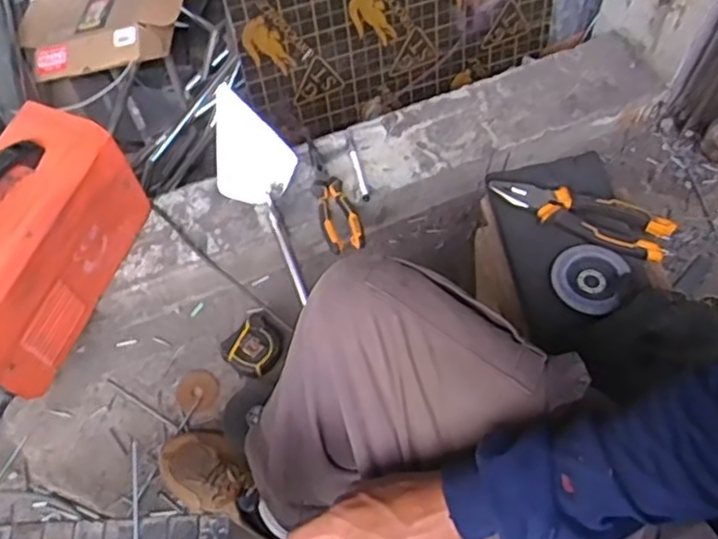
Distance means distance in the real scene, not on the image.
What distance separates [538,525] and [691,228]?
2.620 ft

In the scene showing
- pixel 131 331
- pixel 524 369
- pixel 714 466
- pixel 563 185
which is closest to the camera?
pixel 714 466

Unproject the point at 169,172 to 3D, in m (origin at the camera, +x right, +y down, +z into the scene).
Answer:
(-0.368, -0.188, 1.305)

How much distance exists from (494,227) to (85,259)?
536 mm

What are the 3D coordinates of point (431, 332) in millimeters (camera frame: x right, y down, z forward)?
(56, 49, 526)

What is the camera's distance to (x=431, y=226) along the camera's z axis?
3.651 feet

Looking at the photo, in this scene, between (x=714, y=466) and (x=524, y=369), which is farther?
(x=524, y=369)

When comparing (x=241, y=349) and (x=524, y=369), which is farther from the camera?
(x=241, y=349)

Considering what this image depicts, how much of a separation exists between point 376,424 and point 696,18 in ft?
2.77

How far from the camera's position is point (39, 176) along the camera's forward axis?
2.694 ft

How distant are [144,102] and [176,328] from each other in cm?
74.5

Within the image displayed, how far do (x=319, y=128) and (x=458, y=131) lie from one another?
245 millimetres

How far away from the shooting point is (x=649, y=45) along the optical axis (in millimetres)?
1121

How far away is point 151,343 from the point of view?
3.409 feet

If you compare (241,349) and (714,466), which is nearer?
(714,466)

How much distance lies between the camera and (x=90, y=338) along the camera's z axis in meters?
1.04

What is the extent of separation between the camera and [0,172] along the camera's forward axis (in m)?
0.80

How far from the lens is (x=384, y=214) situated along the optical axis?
109.4cm

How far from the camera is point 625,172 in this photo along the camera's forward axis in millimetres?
1129

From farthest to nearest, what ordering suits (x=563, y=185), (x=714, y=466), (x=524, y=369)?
1. (x=563, y=185)
2. (x=524, y=369)
3. (x=714, y=466)

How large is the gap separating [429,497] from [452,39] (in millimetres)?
897

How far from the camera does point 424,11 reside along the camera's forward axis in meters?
1.09

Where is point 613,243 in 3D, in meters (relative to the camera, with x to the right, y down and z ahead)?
(0.274, -0.028, 0.733)
